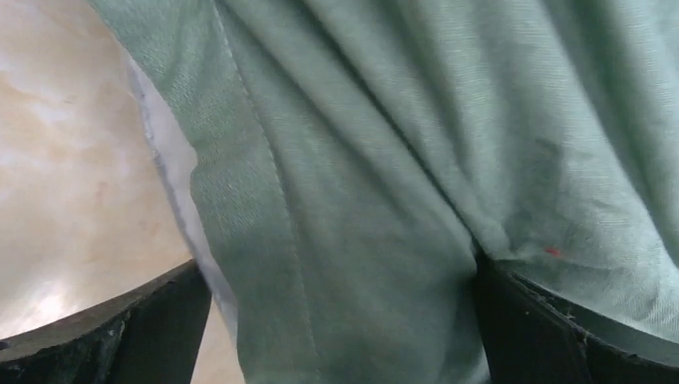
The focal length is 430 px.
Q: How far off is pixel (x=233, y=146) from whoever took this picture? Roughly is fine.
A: 5in
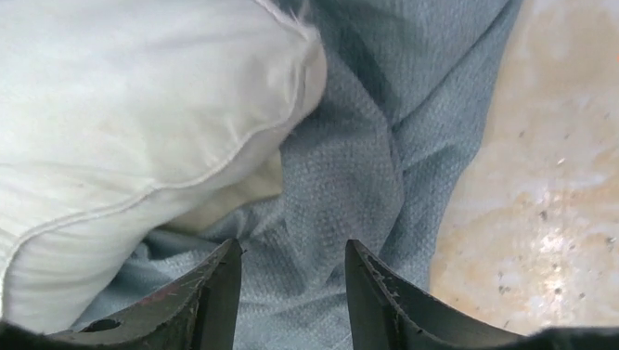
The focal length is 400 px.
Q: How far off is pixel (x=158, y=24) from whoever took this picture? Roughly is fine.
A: 5in
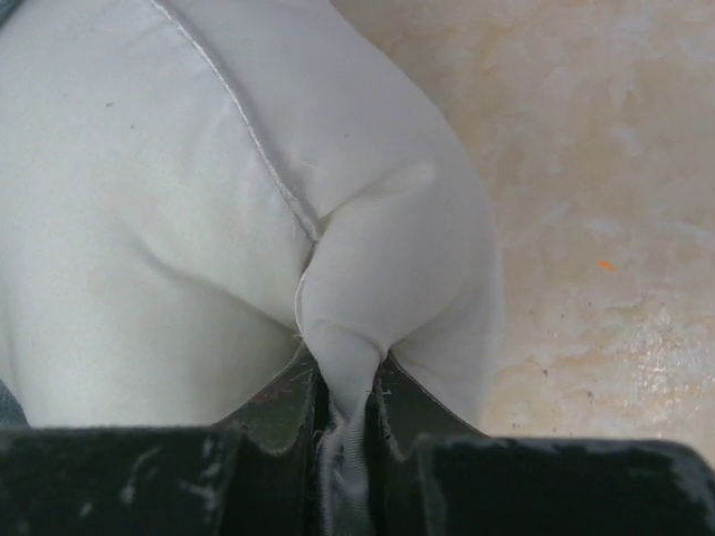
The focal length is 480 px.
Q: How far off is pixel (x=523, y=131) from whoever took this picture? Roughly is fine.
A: 13in
